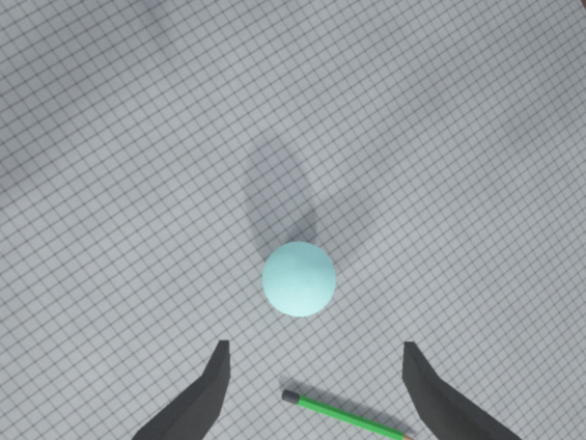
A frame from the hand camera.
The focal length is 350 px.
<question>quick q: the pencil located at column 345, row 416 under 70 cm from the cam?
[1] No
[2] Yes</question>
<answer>[2]</answer>
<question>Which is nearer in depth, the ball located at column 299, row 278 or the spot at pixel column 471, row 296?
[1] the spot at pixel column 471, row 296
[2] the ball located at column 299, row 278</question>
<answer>[2]</answer>
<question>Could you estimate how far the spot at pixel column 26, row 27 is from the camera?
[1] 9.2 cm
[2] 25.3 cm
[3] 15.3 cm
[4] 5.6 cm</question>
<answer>[2]</answer>
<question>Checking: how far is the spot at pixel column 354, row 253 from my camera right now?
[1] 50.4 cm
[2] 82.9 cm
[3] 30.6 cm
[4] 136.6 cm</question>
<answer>[3]</answer>
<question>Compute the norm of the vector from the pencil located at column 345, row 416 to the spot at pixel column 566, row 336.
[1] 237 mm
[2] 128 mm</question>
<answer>[1]</answer>
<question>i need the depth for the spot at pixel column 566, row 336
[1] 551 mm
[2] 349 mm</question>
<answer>[2]</answer>
